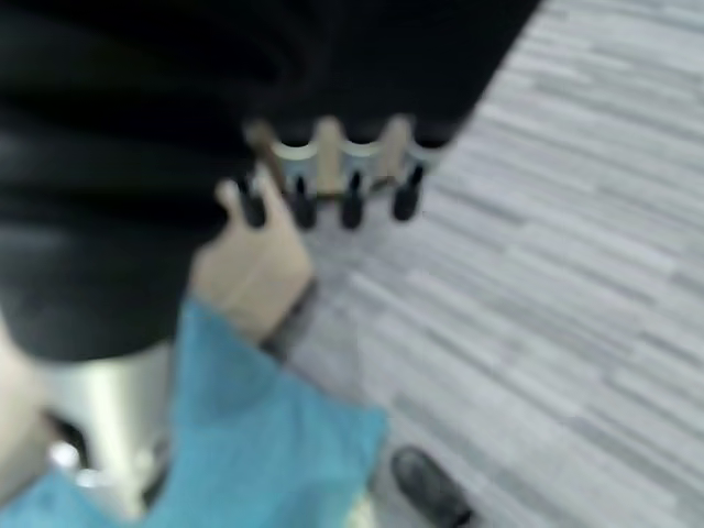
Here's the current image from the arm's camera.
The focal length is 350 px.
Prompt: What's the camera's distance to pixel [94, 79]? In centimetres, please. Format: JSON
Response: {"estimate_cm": 5.2}

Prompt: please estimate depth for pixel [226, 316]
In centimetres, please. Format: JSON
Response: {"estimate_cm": 49.2}

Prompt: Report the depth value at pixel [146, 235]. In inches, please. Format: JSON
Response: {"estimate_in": 3.0}

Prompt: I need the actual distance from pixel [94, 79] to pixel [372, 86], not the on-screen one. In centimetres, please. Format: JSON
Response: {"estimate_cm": 5.0}

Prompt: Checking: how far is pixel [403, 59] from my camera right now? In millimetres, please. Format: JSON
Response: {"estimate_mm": 67}

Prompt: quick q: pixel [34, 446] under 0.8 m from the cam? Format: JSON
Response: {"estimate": true}

